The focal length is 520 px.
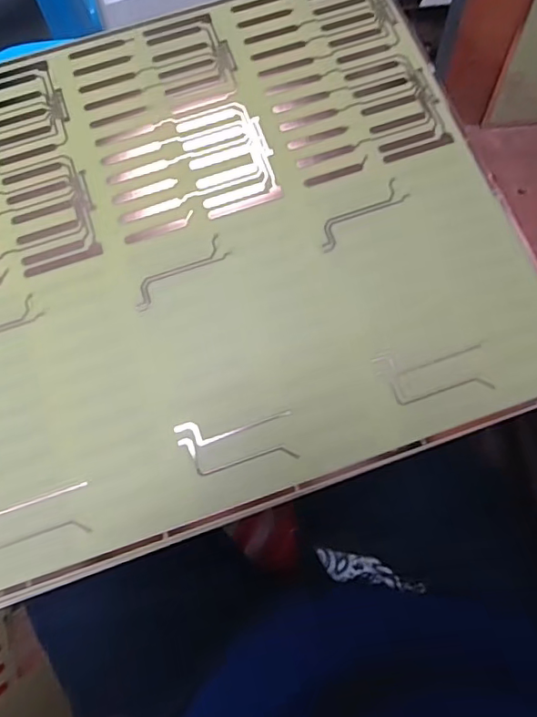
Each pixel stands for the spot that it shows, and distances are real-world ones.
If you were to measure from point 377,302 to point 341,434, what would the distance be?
0.349 feet

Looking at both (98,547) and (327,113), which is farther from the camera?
(327,113)

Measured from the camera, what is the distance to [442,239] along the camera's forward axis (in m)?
0.434

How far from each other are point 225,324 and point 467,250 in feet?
0.671

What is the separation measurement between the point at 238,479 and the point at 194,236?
19.2 centimetres

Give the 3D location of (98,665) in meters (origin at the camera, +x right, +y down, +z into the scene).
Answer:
(-0.146, 0.249, 0.470)

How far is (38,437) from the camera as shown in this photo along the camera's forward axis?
39.4 centimetres

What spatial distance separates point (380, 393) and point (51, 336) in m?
0.260

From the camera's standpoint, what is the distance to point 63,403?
0.397 metres

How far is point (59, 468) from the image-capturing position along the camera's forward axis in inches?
15.41

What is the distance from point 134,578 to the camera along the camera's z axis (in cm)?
49.1

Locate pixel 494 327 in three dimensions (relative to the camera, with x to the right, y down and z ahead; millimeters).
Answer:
(172, -30, 433)

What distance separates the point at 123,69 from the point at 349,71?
20.6 cm

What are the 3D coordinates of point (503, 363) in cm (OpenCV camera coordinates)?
(17.7, -0.3, 43.2)

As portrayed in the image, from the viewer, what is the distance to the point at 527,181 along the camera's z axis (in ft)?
2.077

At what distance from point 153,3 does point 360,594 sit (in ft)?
7.084

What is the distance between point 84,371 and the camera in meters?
0.399

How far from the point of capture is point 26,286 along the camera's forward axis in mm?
401

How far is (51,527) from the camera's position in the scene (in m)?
0.386

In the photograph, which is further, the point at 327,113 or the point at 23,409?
the point at 327,113
